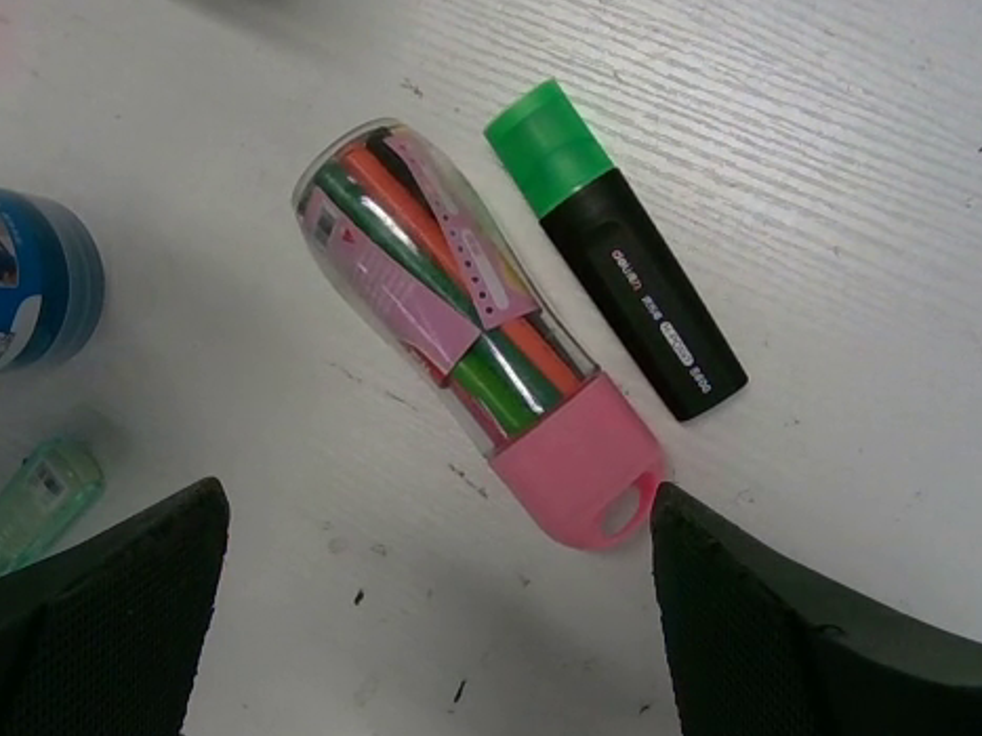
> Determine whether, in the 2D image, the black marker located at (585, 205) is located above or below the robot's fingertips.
Above
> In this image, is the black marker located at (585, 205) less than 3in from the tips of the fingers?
No
